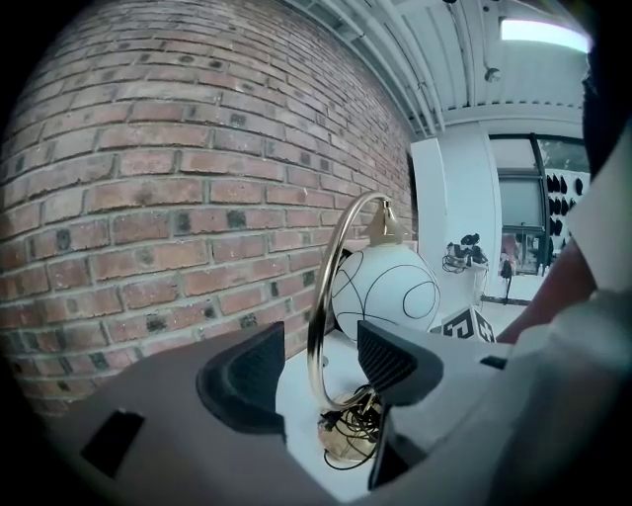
Give the depth of the spot at pixel (272, 374) relative to the camera. Use mm. A rough figure will do. Reply in plain English.
=> 73 mm from the camera.
Any idea how far the spot at pixel (261, 355) is from the spot at pixel (402, 321), in mm? A rough figure will do. Reply in plain English.
=> I'd say 116 mm.
The spot at pixel (261, 355) — depth, in mm? A rough figure will do. Reply in plain English.
=> The spot at pixel (261, 355) sits about 65 mm away.
how far away is the spot at pixel (322, 235) from the camera in this shot
Use mm. A rough figure will do. Reply in plain English.
=> The spot at pixel (322, 235) sits about 457 mm away.
camera to the spot at pixel (320, 365) distance pls
Use mm. A rough figure will do. Reply in plain English.
=> The depth is 96 mm.
How far does the spot at pixel (320, 365) sit from the spot at pixel (334, 145), in mm? A rough figure will do. Reply in plain English.
=> ~597 mm
Camera-to-spot at pixel (334, 145) range, in mm? A rough figure will do. Reply in plain English.
=> The depth is 466 mm.
How far does the camera sit from the spot at pixel (402, 321), in mm? A rough figure will do. Reply in plain English.
=> I'd say 115 mm.
